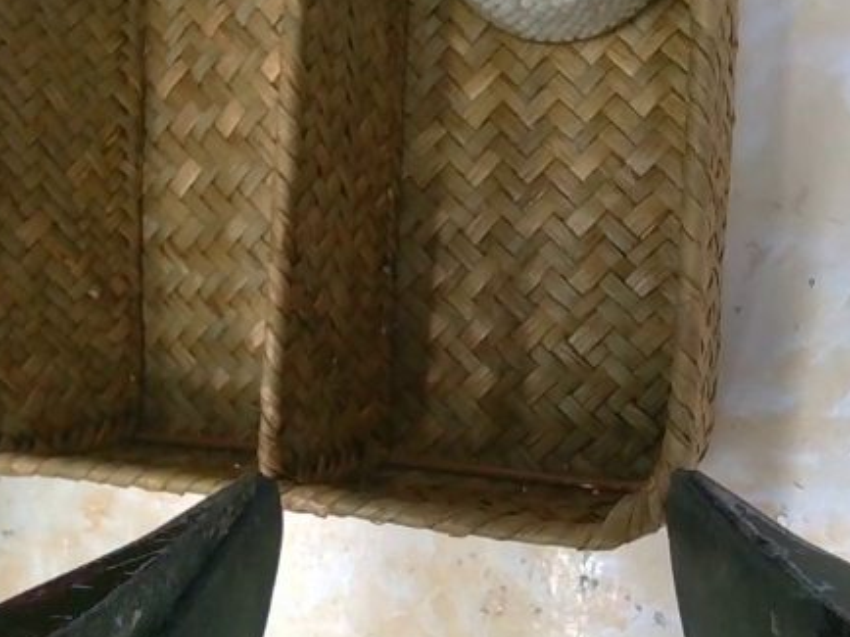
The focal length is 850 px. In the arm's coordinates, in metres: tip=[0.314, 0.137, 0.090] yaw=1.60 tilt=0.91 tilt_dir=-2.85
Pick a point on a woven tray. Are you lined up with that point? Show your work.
Woven tray: at (192, 220)
Where the gripper would land if lowered vertically: (566, 451)
Error right in the image ≈ -0.111 m
Error up in the image ≈ 0.064 m
Image right, in the arm's axes = (cos(yaw), sin(yaw)) = (cos(1.60), sin(1.60)) = (-0.029, 1.000)
Image up, in the arm's axes = (-sin(yaw), cos(yaw)) = (-1.000, -0.029)
Move = error right × image right + error up × image up = -0.111 × (-0.029, 1.000) + 0.064 × (-1.000, -0.029) = (-0.061, -0.113) m
Goal = tip + move = (0.314, 0.137) + (-0.061, -0.113) = (0.253, 0.024) m
Length of the move = √((-0.061)² + (-0.113)²) = 0.128 m
Lined up (within 0.02 m)? 0.128 ≥ 0.02, so no
